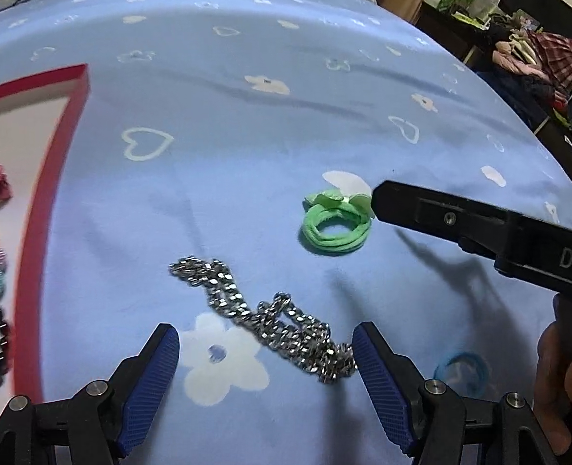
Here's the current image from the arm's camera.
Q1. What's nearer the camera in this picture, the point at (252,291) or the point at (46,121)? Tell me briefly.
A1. The nearer one is the point at (252,291).

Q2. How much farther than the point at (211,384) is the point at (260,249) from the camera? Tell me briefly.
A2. The gap is 4.8 centimetres.

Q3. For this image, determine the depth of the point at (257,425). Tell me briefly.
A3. 10.5 centimetres.

